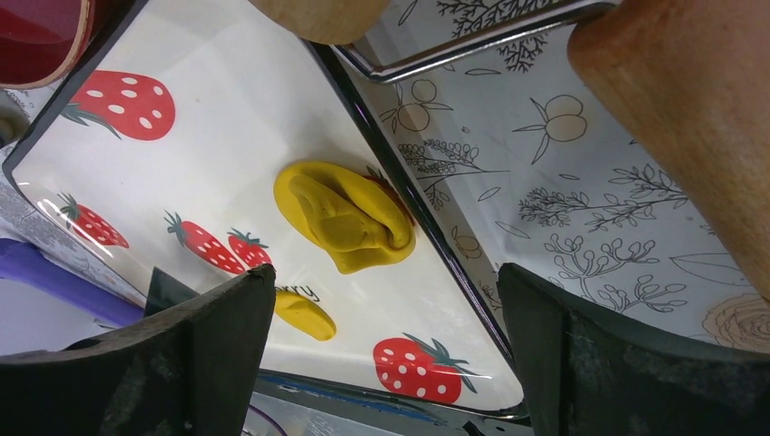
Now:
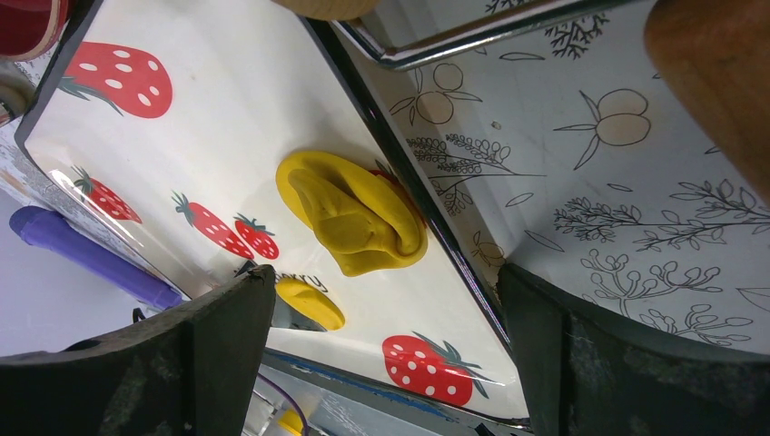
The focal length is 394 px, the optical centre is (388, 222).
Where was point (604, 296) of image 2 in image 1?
[567, 277]
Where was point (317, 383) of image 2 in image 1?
[304, 403]
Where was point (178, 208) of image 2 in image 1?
[170, 228]
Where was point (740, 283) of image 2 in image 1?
[671, 253]
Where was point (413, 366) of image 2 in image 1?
[404, 370]
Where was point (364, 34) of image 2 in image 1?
[356, 55]
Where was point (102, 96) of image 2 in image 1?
[102, 121]
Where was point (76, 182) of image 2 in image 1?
[62, 209]
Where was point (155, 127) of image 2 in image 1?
[154, 149]
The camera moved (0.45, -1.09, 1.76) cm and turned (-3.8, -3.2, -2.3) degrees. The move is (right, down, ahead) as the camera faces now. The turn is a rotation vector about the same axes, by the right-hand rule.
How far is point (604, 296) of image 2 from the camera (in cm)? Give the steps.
In image 1: (567, 277)
Lens distortion: small
Corrected for the turn = (567, 277) rotated by (3.8, 3.2, 2.3) degrees = (591, 259)
Disparity in y = 259 - 296 = -37 px
Pixels from centre = 259 - 222 = 37 px
Depth = (focal length × move down - pixels from centre × move ahead) / disparity = (394 × (-1.09) - 37 × 1.76) / (-37) = (-429.46 - 65.12) / (-37) = -494.58 / (-37) = 13.4 cm
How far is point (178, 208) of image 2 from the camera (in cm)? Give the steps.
In image 1: (170, 228)
Lens distortion: small
Corrected for the turn = (170, 228) rotated by (3.8, 3.2, 2.3) degrees = (198, 194)
Disparity in x = 198 - 178 = 20 px
Pixels from centre = 198 - 388 = -190 px
Depth = (focal length × move right - pixels from centre × move ahead) / disparity = (394 × 0.45 - (-190) × 1.76) / 20 = (177.3 - (-334.4)) / 20 = 511.7 / 20 = 25.6 cm
